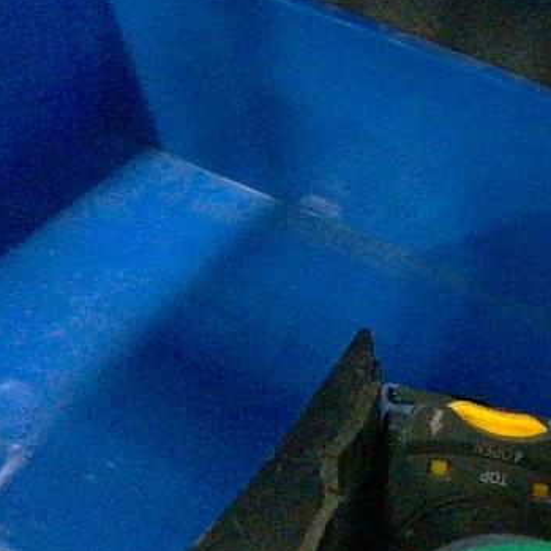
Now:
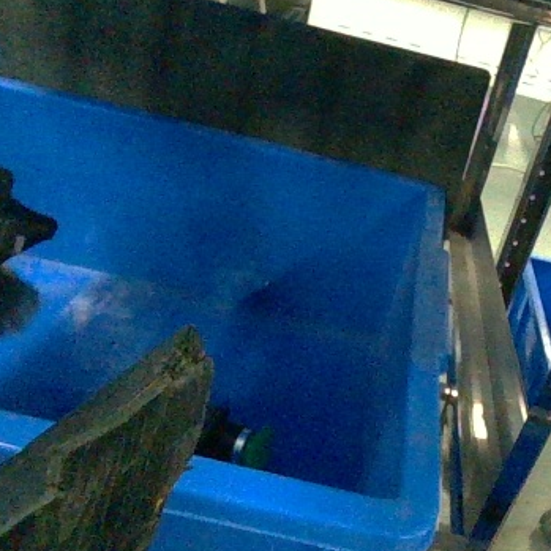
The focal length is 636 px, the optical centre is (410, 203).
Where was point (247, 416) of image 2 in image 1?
hidden
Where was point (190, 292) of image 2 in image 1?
[364, 233]
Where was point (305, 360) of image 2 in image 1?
[496, 348]
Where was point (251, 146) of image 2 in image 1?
[466, 65]
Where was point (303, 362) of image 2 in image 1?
[494, 350]
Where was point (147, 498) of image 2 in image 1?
on the gripper
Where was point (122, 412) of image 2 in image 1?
on the gripper
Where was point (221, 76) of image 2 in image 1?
out of view
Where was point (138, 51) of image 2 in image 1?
out of view
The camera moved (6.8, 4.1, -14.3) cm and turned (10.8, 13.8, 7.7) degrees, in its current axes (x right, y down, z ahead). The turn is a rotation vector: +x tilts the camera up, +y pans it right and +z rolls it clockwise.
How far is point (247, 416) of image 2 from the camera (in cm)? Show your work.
In image 1: hidden, so can't triangulate
Depth by eye ≈ 49.6 cm
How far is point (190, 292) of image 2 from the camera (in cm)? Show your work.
In image 1: (364, 233)
Lens distortion: small
With the camera's turn undone = (364, 233) rotated by (-10.8, -13.8, -7.7) degrees = (214, 378)
Parallax in y = 378 - 292 = 86 px
Pixels from centre = 378 - 203 = 175 px
Depth = (focal length × move down - pixels from centre × move ahead) / parallax = (636 × 4.1 - 175 × (-14.3)) / 86 = (2607.6 - (-2502.5)) / 86 = 5110.1 / 86 = 59.4 cm
